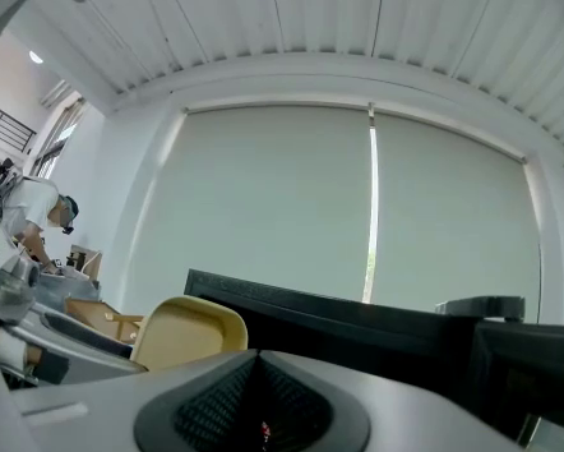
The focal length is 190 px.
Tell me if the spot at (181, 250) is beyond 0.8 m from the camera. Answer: Yep
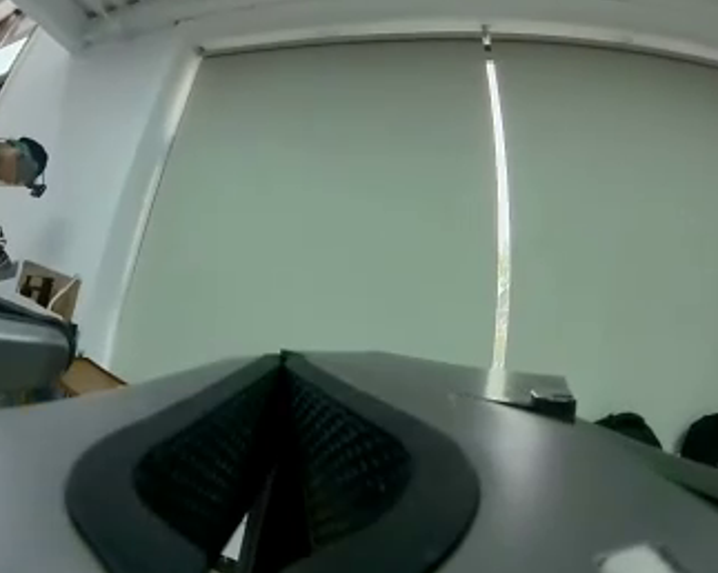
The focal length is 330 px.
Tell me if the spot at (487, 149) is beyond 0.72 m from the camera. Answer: Yep
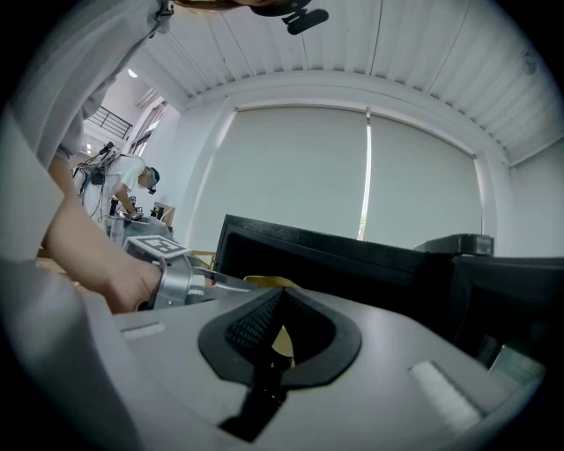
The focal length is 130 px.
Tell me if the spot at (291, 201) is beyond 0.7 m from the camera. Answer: Yep
